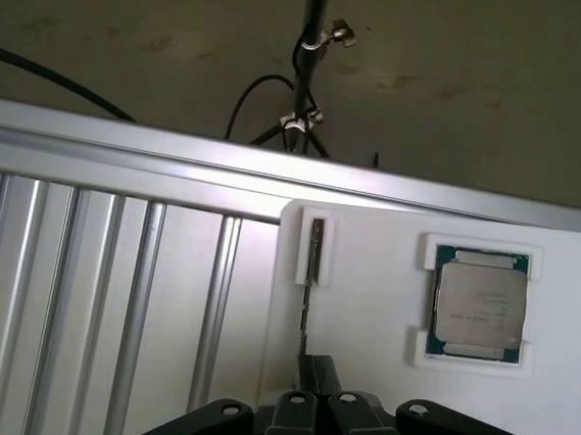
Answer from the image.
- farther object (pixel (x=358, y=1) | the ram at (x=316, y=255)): pixel (x=358, y=1)
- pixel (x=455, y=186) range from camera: 21.6 centimetres
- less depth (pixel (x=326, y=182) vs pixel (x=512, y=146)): pixel (x=326, y=182)
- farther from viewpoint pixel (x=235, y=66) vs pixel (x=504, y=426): pixel (x=235, y=66)
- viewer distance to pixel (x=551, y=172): 112.4 centimetres
